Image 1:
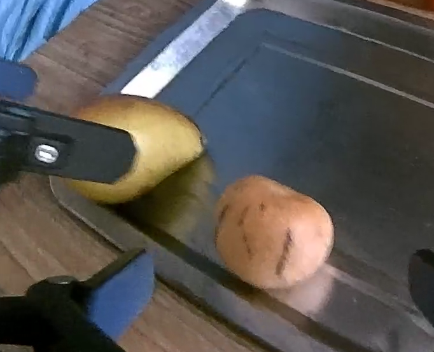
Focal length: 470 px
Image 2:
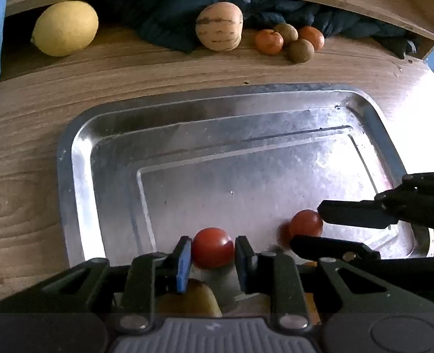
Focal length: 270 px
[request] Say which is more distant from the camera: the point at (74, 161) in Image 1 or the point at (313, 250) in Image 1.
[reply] The point at (313, 250) in Image 1
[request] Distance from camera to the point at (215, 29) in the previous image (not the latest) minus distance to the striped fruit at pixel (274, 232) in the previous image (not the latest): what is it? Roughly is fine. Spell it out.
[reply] One hundred thirty-five millimetres
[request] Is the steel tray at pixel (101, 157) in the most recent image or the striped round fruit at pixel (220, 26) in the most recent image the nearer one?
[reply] The steel tray
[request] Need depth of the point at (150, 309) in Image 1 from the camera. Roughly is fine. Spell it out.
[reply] Two hundred nine millimetres
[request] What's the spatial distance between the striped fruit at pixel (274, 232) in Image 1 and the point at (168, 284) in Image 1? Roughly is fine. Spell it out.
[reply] Sixty-seven millimetres
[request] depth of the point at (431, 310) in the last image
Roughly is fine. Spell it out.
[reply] Fifty millimetres
